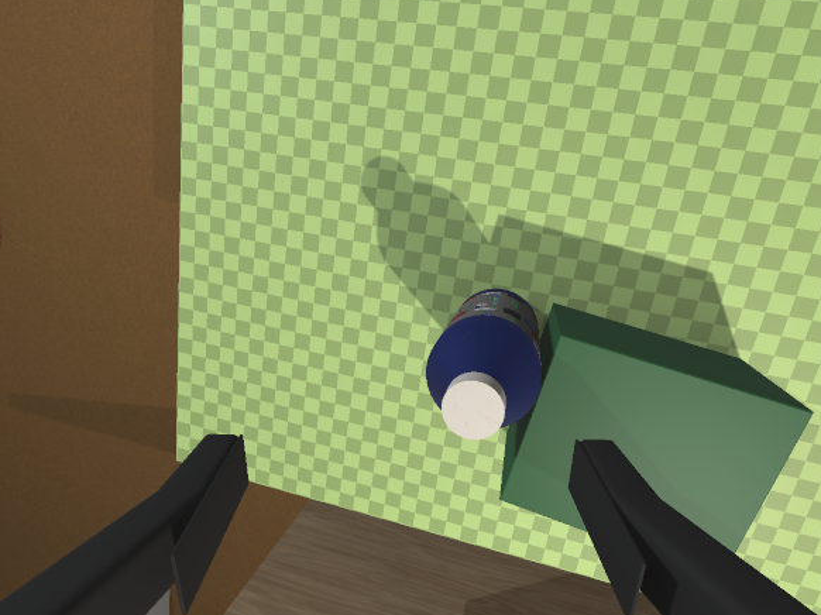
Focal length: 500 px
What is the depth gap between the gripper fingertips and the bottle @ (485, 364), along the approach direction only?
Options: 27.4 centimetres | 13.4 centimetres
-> 13.4 centimetres
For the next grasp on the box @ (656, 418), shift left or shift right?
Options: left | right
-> right
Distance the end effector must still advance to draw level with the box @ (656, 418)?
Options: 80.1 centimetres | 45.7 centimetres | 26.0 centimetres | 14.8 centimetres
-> 14.8 centimetres
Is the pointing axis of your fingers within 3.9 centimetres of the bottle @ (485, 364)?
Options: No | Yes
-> No
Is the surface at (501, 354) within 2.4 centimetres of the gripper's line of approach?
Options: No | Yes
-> No
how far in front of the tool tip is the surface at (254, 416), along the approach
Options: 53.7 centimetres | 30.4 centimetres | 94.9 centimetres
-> 30.4 centimetres
